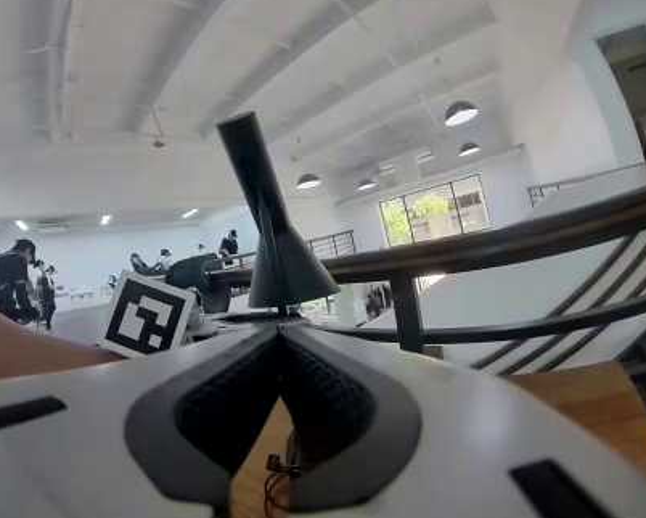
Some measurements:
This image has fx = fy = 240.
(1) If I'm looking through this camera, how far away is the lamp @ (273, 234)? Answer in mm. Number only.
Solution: 300
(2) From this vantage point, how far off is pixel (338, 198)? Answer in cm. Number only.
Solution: 682.4
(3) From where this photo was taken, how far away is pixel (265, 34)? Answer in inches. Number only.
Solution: 91.1
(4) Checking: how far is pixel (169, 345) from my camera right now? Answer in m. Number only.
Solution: 0.163
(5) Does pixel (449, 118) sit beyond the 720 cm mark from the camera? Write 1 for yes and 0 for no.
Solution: 0
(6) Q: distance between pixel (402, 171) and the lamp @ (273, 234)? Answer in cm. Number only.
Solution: 688.5
